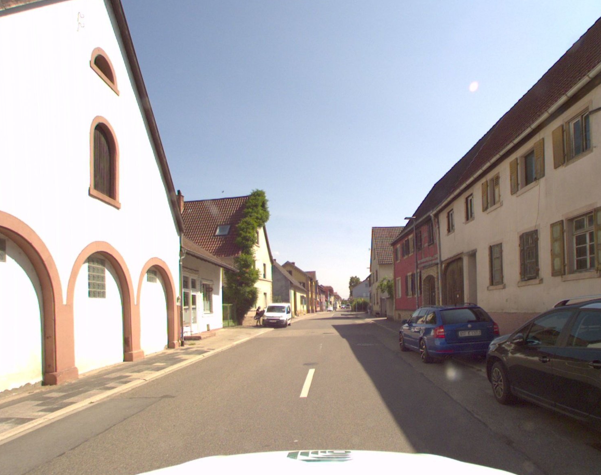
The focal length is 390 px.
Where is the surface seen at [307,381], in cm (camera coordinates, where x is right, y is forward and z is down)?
(12, 729, 275)

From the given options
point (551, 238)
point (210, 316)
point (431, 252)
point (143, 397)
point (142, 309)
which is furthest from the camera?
point (210, 316)

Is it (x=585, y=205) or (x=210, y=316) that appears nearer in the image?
(x=585, y=205)

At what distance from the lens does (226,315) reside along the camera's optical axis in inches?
1167

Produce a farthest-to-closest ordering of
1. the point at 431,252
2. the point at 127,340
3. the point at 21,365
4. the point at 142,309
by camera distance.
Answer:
the point at 431,252 → the point at 142,309 → the point at 127,340 → the point at 21,365

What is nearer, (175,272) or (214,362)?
(214,362)

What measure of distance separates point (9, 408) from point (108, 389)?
1640mm

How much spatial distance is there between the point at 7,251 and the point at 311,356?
7437 mm

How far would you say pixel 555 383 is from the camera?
415cm

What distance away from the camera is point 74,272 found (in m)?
8.90

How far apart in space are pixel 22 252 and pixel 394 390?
7.48 m

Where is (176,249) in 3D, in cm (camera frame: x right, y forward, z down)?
(-481, 1549, 53)

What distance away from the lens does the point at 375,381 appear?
23.5 ft

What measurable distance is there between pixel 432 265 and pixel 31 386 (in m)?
18.2

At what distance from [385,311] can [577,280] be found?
3198cm

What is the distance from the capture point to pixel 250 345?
1509 centimetres

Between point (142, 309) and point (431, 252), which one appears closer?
point (142, 309)

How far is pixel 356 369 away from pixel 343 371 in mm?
571

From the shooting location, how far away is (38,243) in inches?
312

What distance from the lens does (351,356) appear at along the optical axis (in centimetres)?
1063

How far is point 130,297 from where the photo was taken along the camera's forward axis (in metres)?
11.5

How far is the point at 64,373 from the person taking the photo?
319 inches

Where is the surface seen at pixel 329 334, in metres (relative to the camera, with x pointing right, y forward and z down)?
(1.44, 18.96, 4.75)
